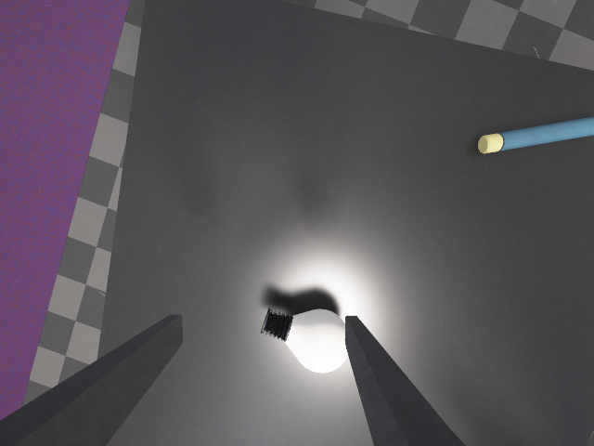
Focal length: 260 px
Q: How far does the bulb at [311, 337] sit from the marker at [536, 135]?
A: Approximately 185 mm.
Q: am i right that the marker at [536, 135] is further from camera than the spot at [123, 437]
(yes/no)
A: No.
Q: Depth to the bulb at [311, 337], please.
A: Approximately 156 mm.
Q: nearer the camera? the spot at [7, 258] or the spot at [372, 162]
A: The spot at [372, 162].
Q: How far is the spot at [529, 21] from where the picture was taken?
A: Approximately 164 mm.
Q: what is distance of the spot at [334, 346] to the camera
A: Approximately 154 mm.
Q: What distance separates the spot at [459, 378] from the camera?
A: Approximately 193 mm.
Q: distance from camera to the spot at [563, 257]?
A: Approximately 180 mm.
